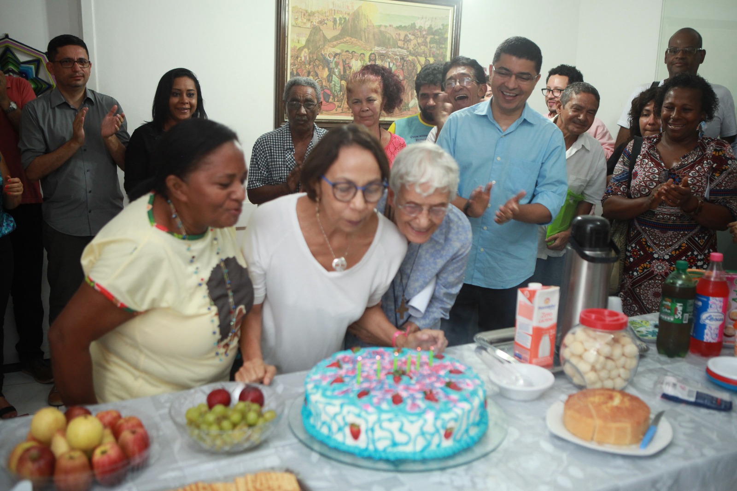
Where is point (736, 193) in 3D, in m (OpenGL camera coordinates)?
(1.84, 0.26, -2.81)

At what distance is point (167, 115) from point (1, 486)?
2.43 metres

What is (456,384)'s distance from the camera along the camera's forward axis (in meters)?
1.40

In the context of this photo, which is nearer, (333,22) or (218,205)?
(218,205)

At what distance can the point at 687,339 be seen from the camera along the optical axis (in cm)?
181

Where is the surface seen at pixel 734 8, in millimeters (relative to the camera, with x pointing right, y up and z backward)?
(2680, 1734, -4117)

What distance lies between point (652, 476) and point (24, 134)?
136 inches

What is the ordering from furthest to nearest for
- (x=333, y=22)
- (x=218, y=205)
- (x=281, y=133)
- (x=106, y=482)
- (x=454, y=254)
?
(x=333, y=22), (x=281, y=133), (x=454, y=254), (x=218, y=205), (x=106, y=482)

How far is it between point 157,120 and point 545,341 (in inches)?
95.8

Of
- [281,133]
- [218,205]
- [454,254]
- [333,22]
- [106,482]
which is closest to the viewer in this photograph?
[106,482]

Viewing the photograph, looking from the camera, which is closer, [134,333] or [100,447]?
[100,447]

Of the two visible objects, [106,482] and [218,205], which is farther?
[218,205]

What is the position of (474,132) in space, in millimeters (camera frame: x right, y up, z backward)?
(515, 548, -2734)

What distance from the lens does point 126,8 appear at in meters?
3.68

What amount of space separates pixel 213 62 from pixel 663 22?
357cm

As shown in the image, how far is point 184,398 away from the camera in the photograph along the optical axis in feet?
4.53

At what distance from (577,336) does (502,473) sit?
1.76 feet

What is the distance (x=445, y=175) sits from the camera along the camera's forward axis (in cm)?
180

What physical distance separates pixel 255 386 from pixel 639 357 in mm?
1181

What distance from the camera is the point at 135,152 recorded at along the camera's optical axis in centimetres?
308

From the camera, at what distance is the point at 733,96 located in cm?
412

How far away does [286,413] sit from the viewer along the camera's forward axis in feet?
4.59

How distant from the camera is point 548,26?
5141 millimetres
